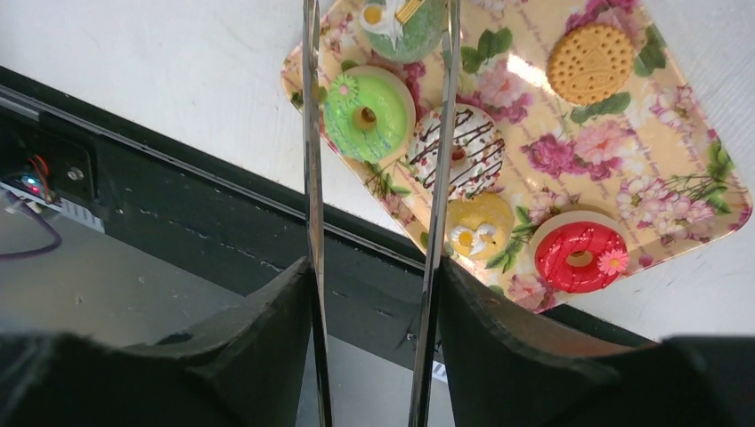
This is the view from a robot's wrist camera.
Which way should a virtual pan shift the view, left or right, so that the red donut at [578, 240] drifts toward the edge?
left
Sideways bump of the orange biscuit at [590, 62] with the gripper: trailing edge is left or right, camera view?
left
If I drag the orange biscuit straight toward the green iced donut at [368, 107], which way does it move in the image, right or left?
left
